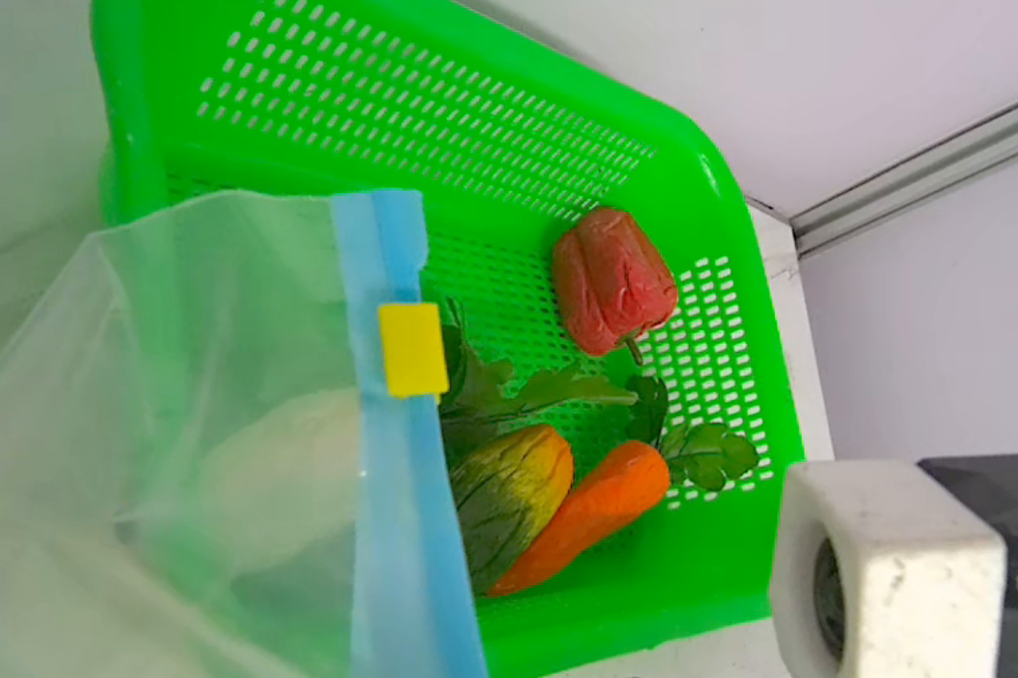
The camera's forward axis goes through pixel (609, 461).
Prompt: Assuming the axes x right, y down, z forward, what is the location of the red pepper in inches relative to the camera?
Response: [0.4, -3.9, 20.2]

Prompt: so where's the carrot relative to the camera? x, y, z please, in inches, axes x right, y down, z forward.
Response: [0.6, 0.7, 19.0]

